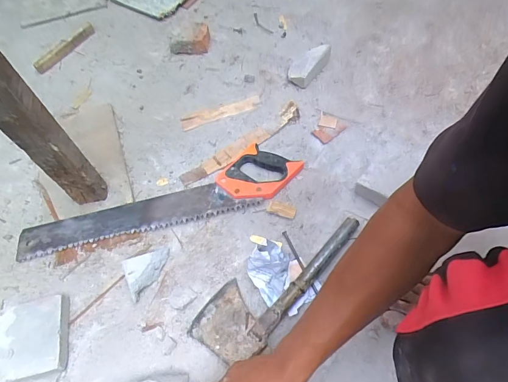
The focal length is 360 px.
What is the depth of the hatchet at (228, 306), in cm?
60.9
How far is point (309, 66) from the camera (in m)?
0.805
